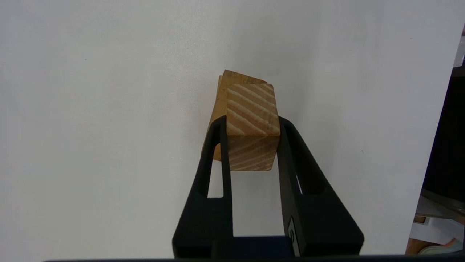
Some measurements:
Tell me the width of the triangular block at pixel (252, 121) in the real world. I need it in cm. 2.6 centimeters
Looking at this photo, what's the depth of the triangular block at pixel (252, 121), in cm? 11.4 centimeters
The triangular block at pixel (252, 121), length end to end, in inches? 1.9 inches
